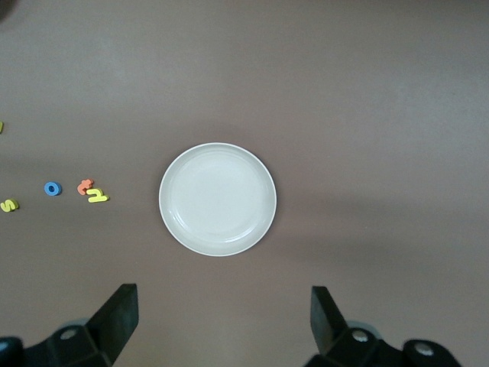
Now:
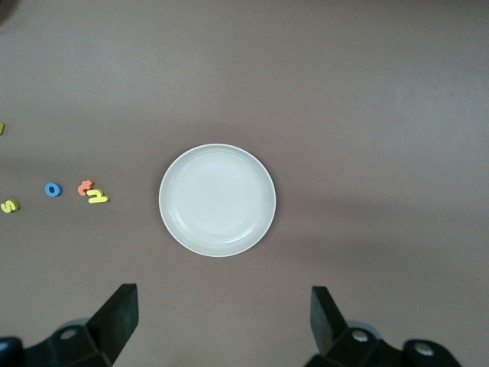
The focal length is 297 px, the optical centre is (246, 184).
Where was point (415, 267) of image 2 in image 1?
[416, 267]
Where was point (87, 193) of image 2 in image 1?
[87, 192]
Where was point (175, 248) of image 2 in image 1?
[175, 248]
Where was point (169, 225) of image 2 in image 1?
[169, 224]
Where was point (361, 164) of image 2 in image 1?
[362, 163]
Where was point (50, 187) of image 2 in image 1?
[50, 186]
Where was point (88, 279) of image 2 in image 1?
[88, 278]
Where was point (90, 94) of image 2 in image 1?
[90, 93]
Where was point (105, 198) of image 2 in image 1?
[105, 197]
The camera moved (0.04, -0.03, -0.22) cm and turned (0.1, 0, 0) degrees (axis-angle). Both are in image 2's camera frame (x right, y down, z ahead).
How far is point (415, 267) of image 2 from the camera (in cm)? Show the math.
Same point in image 1: (416, 267)
Lens distortion: small
With the camera's turn undone = (416, 267) rotated by (-0.1, 0, 0) degrees = (416, 268)
Parallax in x = 416 - 415 = 1 px, too small to triangulate
Estimated depth ≈ 54.8 cm
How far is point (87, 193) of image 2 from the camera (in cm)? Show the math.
Same point in image 1: (87, 192)
Lens distortion: small
With the camera's turn undone = (87, 192) rotated by (-0.1, 0, 0) degrees = (87, 193)
Parallax in x = 87 - 87 = 0 px, too small to triangulate
Estimated depth ≈ 52.1 cm
